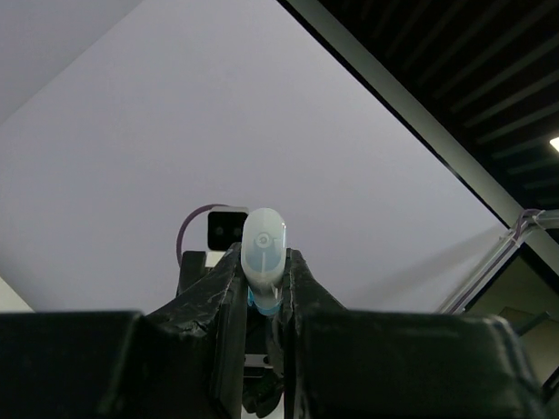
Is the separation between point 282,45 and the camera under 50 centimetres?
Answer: no
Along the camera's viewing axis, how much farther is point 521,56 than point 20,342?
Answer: 198.4 centimetres
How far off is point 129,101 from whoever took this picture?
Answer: 82.1 centimetres
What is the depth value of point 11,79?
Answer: 72.6 centimetres
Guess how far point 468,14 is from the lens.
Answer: 209.8 centimetres
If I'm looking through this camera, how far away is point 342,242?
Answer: 82.4 centimetres
